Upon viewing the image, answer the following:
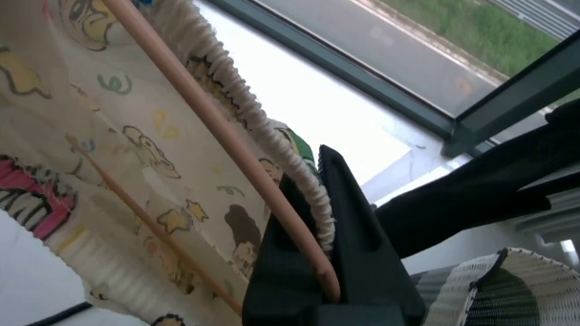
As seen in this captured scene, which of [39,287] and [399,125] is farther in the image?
[399,125]

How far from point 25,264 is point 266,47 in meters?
0.967

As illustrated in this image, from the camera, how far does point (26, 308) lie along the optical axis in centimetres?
75.6

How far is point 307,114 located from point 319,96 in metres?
0.089

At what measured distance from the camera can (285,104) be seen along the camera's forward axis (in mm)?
1048

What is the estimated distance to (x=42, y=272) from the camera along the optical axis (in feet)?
2.574

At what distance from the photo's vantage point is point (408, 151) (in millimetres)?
1074

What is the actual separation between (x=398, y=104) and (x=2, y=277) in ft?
4.171

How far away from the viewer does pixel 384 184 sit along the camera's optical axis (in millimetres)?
1014

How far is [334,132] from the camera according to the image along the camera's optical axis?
105.1cm

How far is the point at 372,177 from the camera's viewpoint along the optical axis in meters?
1.016

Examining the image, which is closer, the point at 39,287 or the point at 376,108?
the point at 39,287

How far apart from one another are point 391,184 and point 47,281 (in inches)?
40.04

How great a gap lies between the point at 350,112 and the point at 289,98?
0.721ft

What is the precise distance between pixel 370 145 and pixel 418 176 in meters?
0.194

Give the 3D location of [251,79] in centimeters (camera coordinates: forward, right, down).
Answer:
(105.8, -13.0, -28.5)

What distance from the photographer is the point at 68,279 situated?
79.5 cm

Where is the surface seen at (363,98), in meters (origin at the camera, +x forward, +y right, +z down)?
(1.118, 0.266, -0.232)

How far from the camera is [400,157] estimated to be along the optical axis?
106.1 centimetres

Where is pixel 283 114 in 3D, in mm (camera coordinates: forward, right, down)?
(1038, -22, -164)
